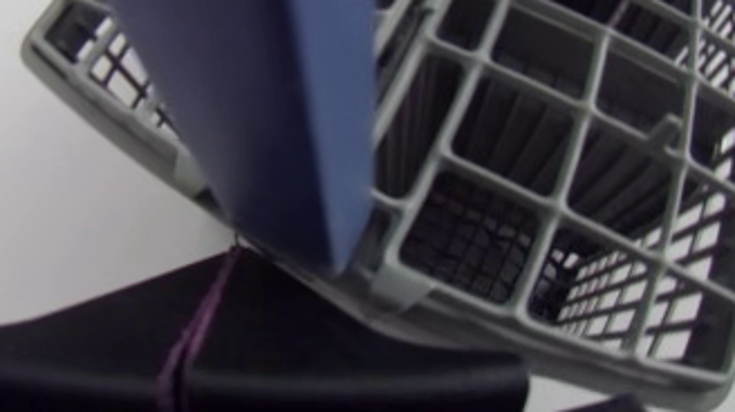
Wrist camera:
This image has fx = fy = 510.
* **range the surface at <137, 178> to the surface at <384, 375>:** 18.9 centimetres.
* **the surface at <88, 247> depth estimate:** 19.6 centimetres.
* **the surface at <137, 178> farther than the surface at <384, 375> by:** 15.7 centimetres.
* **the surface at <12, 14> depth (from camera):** 24.0 centimetres.
